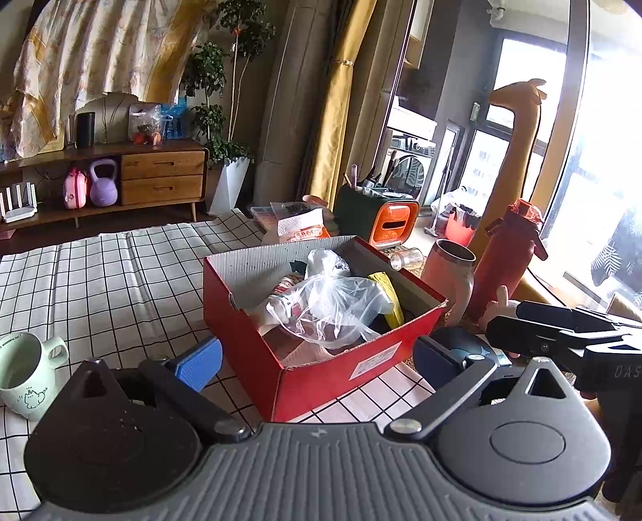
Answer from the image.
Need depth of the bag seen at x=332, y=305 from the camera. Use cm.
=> 34
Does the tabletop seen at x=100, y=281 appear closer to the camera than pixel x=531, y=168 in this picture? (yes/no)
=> Yes
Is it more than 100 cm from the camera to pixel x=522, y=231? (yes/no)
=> No
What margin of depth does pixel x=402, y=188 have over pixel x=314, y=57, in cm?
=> 70
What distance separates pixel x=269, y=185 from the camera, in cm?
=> 188
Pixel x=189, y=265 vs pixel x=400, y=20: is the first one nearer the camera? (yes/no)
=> Yes
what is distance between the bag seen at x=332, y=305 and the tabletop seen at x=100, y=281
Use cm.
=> 40
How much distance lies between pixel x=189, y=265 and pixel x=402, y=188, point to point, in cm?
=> 196
